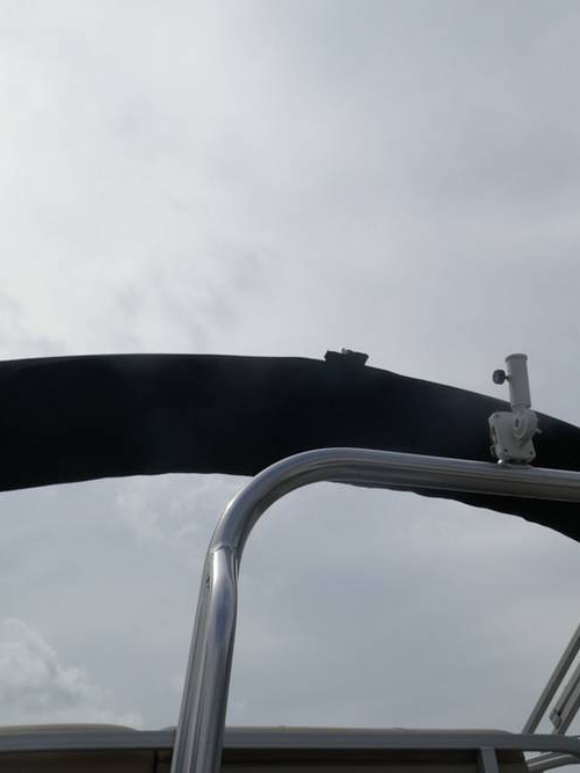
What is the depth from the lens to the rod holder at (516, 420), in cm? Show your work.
Opposite edges: (512, 354), (518, 465)
Real size across the line of sight ≈ 17.3 cm
Size in pixels = √((518 − 512)² + (465 − 354)²) = 111 px
Focal length ≈ 810 px
Distance from the camera = focal length × real size / size in pixels = 810 × 17.3 / 111 = 126.2 cm
